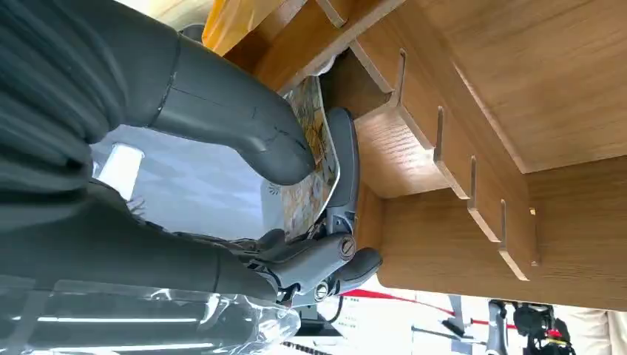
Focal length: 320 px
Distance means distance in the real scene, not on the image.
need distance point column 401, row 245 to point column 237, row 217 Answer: Roughly 2.83 m
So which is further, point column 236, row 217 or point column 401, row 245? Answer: Point column 236, row 217
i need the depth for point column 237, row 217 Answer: Roughly 2.96 m
